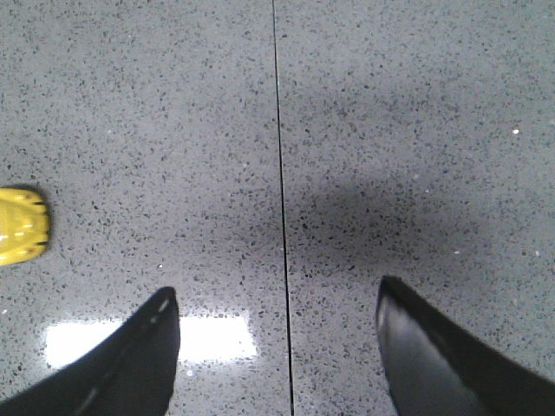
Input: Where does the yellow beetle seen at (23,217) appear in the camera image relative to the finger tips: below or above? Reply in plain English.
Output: In the camera image, the yellow beetle seen at (23,217) is above the finger tips.
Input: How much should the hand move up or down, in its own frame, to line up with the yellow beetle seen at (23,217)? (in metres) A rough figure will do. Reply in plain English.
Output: The up/down move of the end effector in its own frame that lines it up with the yellow beetle seen at (23,217) is 0.03 m down.
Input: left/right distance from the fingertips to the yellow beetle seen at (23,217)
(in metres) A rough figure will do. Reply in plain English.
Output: Centering the tool tip on the yellow beetle seen at (23,217) calls for a sideways translation of 0.16 m left.
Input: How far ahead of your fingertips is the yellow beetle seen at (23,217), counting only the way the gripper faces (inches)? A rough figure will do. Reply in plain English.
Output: Counting only the direction the gripper points, the yellow beetle seen at (23,217) is ahead of the jaw tips by 6 in.
